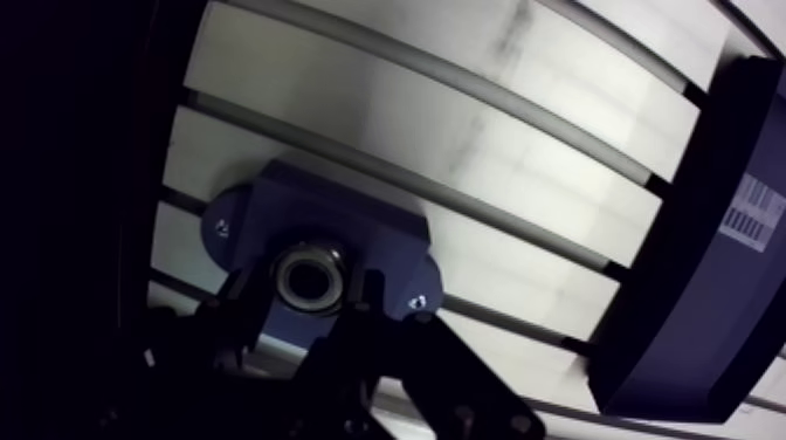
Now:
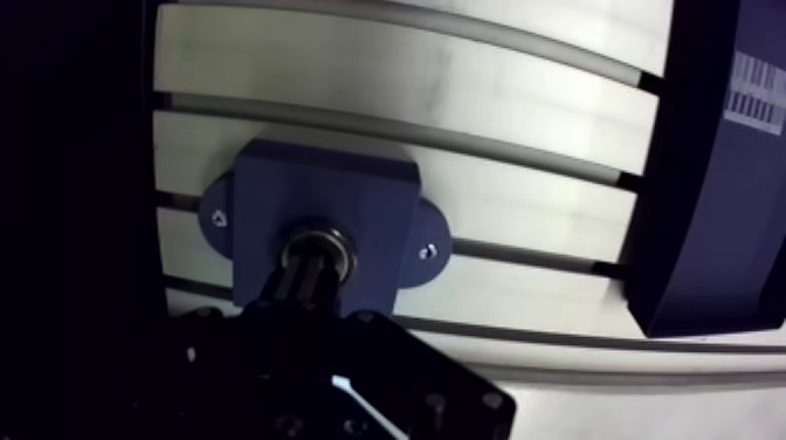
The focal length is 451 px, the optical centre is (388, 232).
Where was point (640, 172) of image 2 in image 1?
[628, 265]
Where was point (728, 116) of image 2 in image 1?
[721, 229]
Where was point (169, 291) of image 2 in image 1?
[152, 284]
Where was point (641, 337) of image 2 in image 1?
[594, 411]
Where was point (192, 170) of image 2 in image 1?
[204, 174]
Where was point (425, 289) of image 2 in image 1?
hidden
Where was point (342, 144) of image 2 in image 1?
[359, 184]
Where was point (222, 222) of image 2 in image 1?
[225, 234]
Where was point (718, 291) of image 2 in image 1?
[674, 382]
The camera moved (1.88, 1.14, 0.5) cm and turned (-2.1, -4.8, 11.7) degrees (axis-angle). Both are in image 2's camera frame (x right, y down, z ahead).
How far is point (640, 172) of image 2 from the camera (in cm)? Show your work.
Match in image 1: (628, 265)
Lens distortion: too large to triangulate
Depth: about 19.4 cm
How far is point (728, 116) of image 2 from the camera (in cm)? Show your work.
Match in image 1: (721, 229)
Lens distortion: too large to triangulate
Depth: about 17.1 cm
